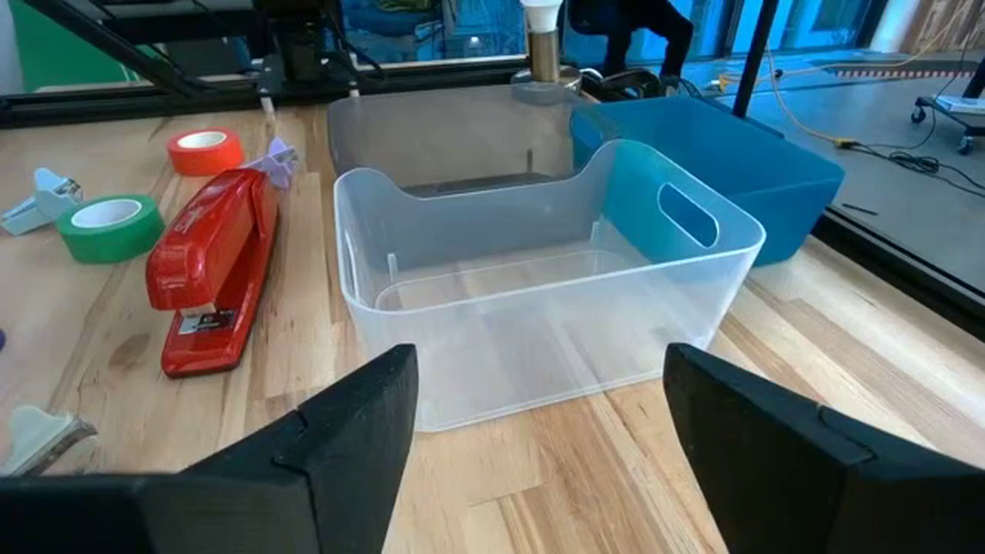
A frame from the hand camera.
If a radar at the camera scanned the scene, which of the orange tape roll at column 207, row 151 or the stapler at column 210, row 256 would give the shorter echo delay? -> the stapler
If the camera focused exactly on the stapler, would the orange tape roll at column 207, row 151 be blurred because it lies in front of the focus or behind the focus? -> behind the focus
Would the NumPy slice img[:, img.shape[1] // 2:] include the stapler? -> no
To tow the stapler toward the nearer side edge of the picture, do you pull it right? -> no
